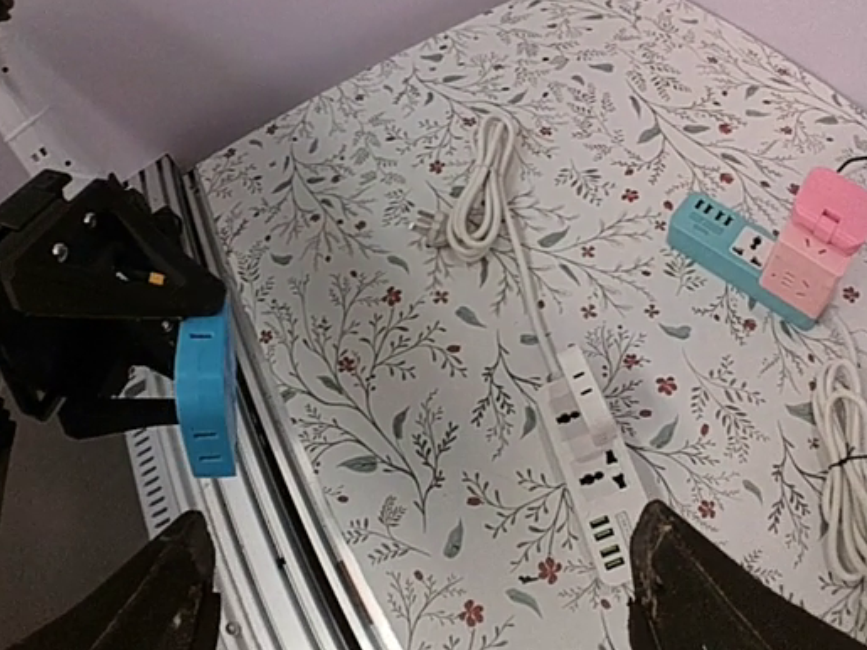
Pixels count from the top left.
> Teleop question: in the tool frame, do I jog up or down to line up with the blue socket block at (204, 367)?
Down.
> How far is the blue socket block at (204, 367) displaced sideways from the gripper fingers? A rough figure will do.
Left 7 cm.
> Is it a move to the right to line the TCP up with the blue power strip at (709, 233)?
Yes.
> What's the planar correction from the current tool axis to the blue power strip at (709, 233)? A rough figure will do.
Right 25 cm, then down 9 cm.
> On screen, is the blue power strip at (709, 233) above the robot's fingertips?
Yes.
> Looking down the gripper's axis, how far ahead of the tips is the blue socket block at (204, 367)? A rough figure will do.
8 cm.
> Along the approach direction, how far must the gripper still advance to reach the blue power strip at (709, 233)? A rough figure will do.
35 cm.
